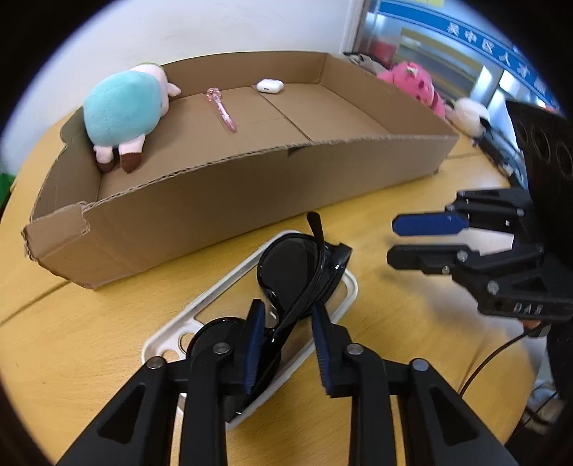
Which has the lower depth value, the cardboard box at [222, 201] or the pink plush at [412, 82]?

The cardboard box

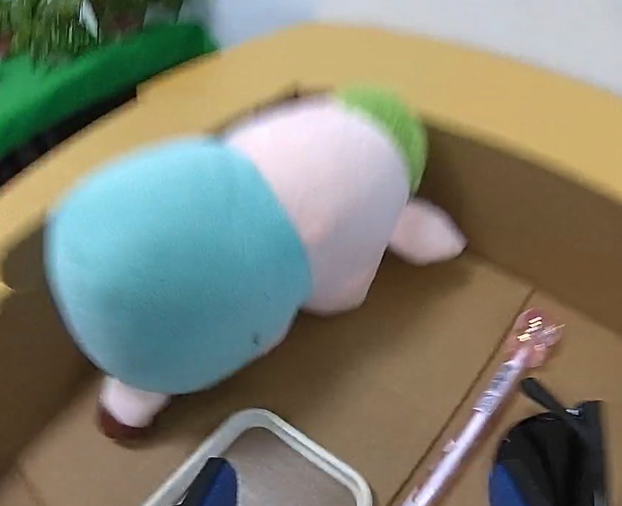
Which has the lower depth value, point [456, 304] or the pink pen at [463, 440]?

The pink pen at [463, 440]

